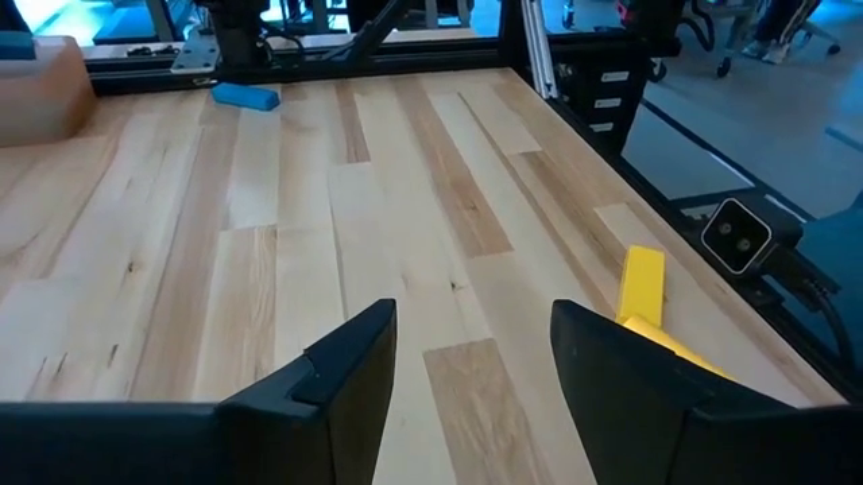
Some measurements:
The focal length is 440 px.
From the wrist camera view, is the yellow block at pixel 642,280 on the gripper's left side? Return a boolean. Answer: false
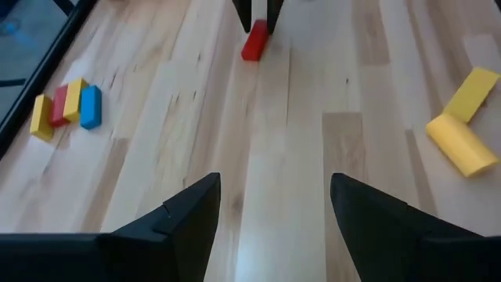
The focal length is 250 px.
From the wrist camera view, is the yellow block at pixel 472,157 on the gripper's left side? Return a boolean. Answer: false
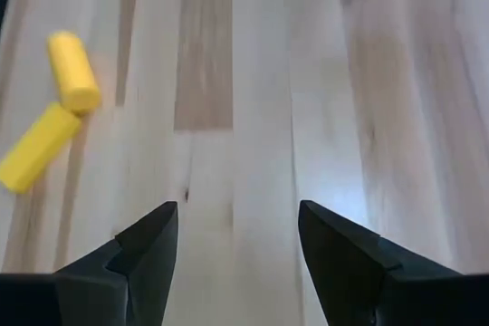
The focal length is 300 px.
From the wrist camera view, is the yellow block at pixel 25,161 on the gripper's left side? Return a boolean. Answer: true
